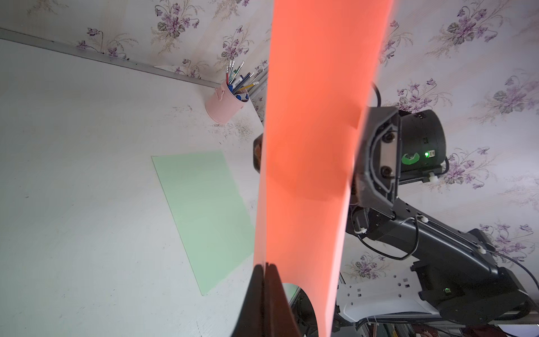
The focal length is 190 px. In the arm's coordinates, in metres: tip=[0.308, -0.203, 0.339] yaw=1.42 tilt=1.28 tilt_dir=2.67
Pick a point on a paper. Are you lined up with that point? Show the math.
Paper: pixel (216, 229)
Going straight down, the gripper lands at: (105, 309)
Gap right in the picture ≈ 0.162 m
Gap up in the picture ≈ 0.155 m
Picture right, in the arm's axes = (cos(yaw), sin(yaw)) = (cos(1.42), sin(1.42)) = (0.150, 0.989)
Picture up, in the arm's axes = (-sin(yaw), cos(yaw)) = (-0.989, 0.150)
Move = gap right * picture right + gap up * picture up = 0.162 * (0.150, 0.989) + 0.155 * (-0.989, 0.150) = (-0.129, 0.183) m
Goal = tip + move = (0.308, -0.203) + (-0.129, 0.183) = (0.179, -0.020) m
Distance to move = sqrt((-0.129)^2 + 0.183^2) = 0.224 m
Lined up (within 0.02 m)? 0.224 >= 0.02, so no
